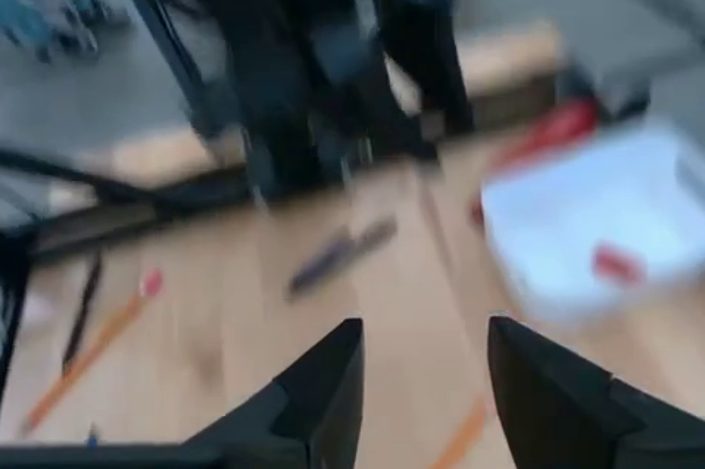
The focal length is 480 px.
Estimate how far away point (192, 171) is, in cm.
62.7
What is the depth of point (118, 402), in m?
0.467
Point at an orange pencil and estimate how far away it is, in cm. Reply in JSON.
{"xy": [122, 316], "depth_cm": 52.3}
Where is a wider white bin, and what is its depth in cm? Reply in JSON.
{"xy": [630, 193], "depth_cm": 51.3}
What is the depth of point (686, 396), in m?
0.392
